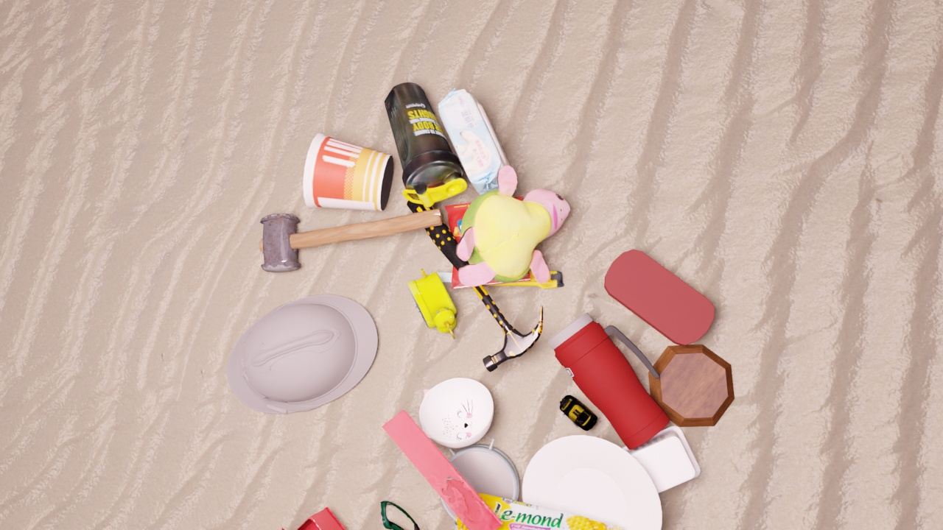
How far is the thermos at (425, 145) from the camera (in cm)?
109.6
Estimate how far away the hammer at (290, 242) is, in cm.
110.6
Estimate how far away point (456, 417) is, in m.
1.017
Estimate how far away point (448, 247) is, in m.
1.043
